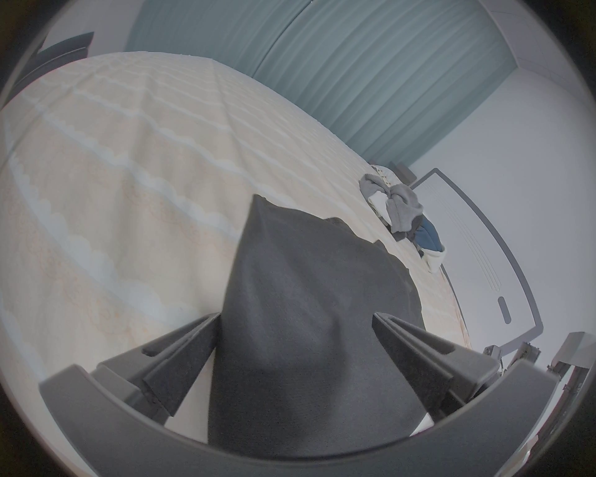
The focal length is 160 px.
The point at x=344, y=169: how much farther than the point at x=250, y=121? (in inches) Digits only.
8
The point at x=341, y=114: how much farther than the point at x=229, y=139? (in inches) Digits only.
37
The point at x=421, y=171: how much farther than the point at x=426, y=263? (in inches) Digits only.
29
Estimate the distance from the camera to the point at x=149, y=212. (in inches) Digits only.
3
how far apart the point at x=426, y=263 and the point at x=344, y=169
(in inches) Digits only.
20
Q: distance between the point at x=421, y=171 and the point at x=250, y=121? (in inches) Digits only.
68
